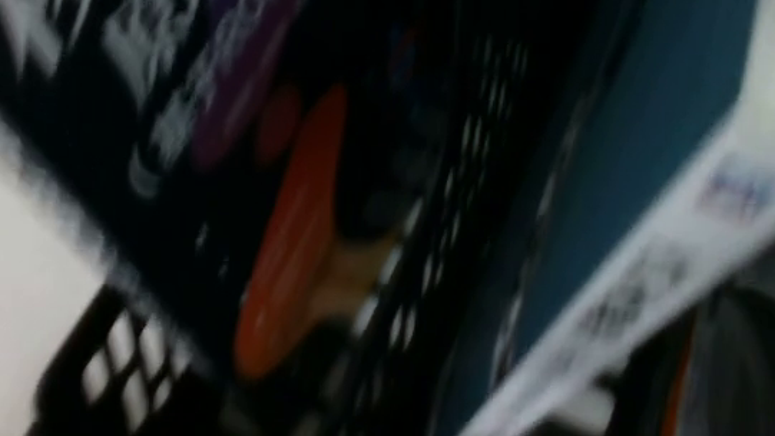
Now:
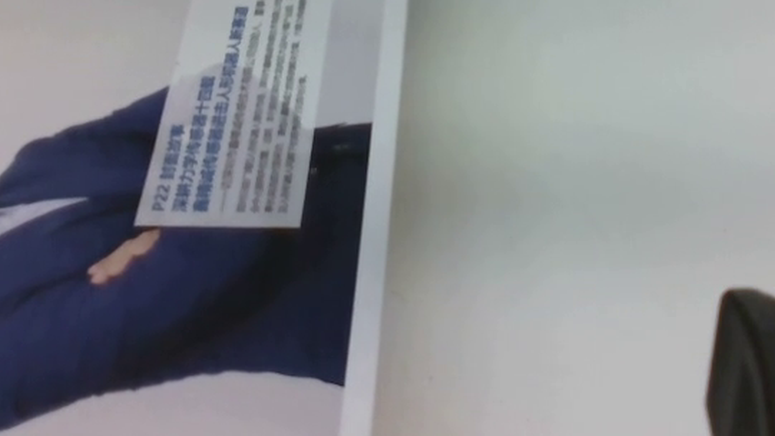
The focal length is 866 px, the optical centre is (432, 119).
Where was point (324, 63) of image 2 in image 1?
out of view
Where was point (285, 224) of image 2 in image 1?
out of view
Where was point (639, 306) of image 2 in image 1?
out of view
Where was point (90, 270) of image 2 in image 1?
out of view
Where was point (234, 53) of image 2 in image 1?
out of view
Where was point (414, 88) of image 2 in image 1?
out of view
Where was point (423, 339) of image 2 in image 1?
out of view
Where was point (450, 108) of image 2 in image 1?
out of view
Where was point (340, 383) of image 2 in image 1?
out of view
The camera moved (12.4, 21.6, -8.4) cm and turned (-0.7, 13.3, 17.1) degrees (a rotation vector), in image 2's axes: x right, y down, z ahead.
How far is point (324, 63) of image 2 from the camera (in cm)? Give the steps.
In image 1: out of view, so can't triangulate
Depth ≈ 29.2 cm
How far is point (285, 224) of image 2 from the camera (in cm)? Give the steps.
In image 1: out of view, so can't triangulate
Depth ≈ 26.1 cm
